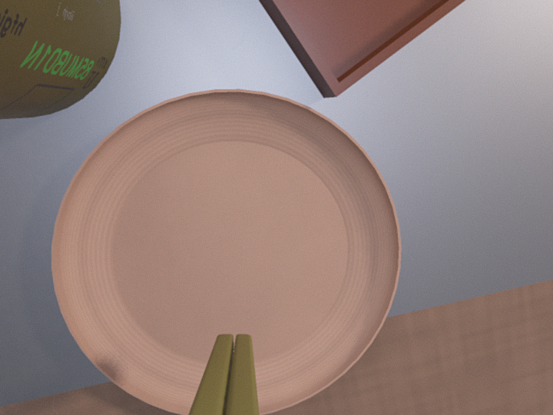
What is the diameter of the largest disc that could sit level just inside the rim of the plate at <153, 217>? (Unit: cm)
about 13cm
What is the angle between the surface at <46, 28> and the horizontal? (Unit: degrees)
about 90 degrees
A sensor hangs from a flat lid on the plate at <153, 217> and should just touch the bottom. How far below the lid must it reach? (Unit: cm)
about 1cm
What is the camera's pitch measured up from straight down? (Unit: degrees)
about 15 degrees
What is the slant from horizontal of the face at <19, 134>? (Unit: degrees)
about 0 degrees
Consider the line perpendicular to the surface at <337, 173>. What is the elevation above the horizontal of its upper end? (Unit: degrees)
about 70 degrees
